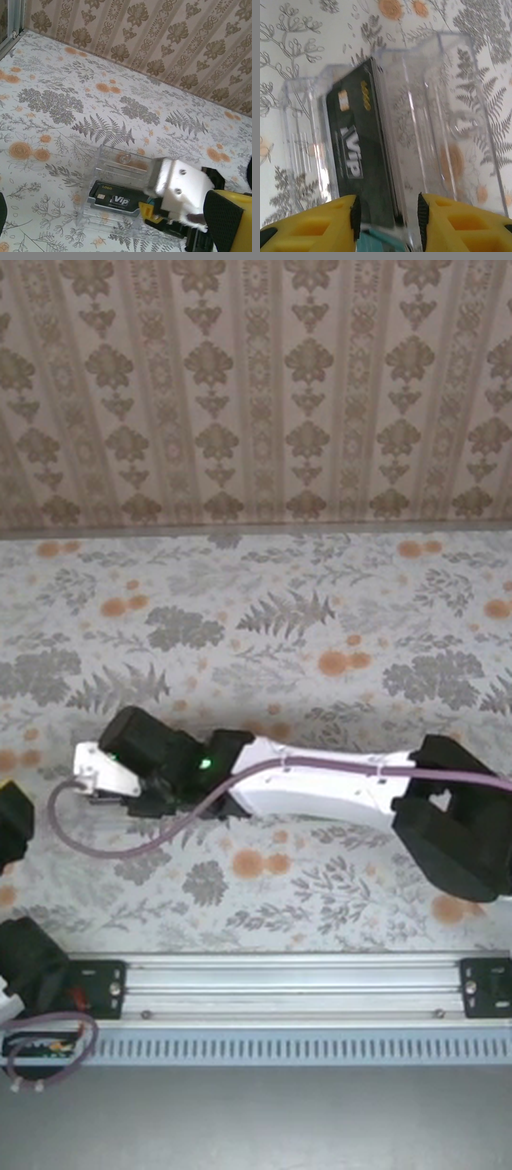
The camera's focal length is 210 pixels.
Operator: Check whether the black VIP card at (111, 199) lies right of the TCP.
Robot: Yes
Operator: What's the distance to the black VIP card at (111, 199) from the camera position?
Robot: Roughly 0.33 m
